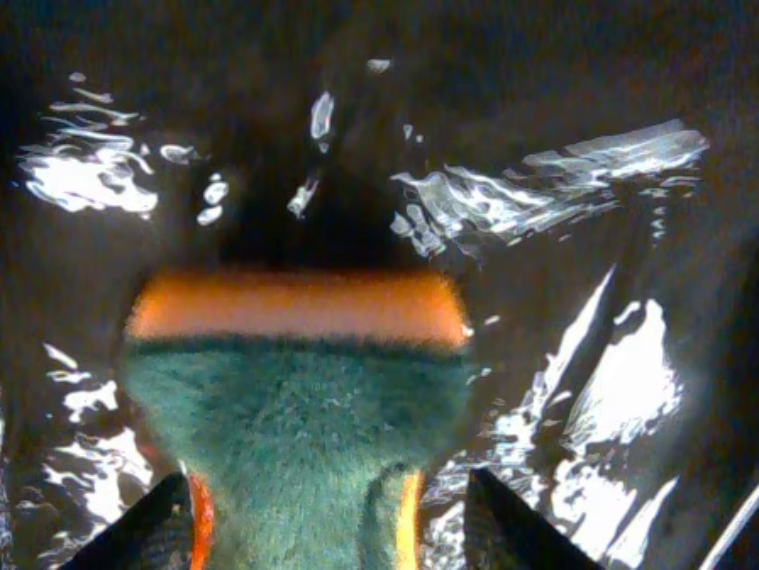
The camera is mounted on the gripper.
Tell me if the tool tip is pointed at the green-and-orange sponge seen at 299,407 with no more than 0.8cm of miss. nope
